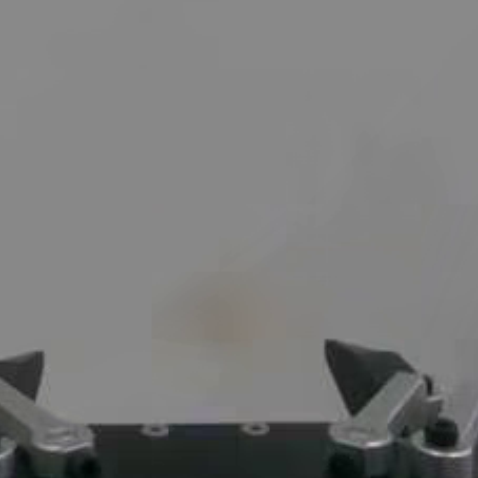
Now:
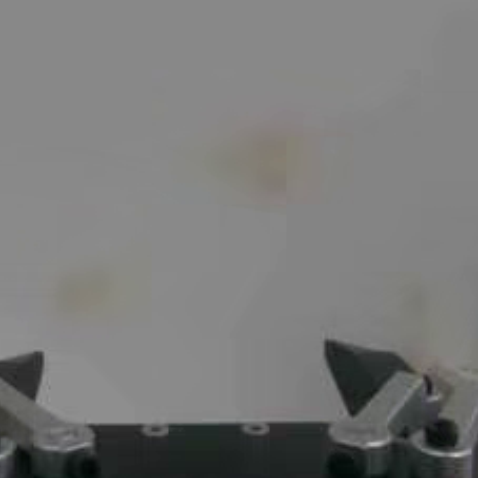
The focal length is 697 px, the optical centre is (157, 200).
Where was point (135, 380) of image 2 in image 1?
out of view
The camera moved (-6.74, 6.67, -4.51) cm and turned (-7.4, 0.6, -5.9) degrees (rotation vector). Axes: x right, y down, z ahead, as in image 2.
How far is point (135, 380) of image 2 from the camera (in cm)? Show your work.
Match in image 1: out of view, so can't triangulate
Depth ≈ 73.2 cm
